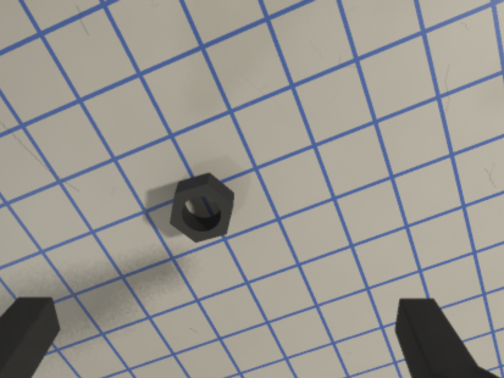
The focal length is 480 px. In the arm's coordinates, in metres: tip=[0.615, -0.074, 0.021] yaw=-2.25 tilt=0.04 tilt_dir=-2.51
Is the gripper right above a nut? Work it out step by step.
Nut: at (194, 222)
Where the gripper would land: (233, 202)
Error right in the image ≈ -0.013 m
Error up in the image ≈ -0.006 m
Image right, in the arm's axes = (cos(yaw), sin(yaw)) = (cos(-2.25), sin(-2.25)) = (-0.628, -0.778)
Image up, in the arm's axes = (-sin(yaw), cos(yaw)) = (0.778, -0.628)
Move = error right * image right + error up * image up = -0.013 * (-0.628, -0.778) + (-0.006) * (0.778, -0.628) = (0.003, 0.014) m
Target = tip + move = (0.615, -0.074) + (0.003, 0.014) = (0.618, -0.060) m
Length of the move = sqrt(0.003^2 + 0.014^2) = 0.014 m
Lined up (within 0.02 m)? 0.014 < 0.02, so yes
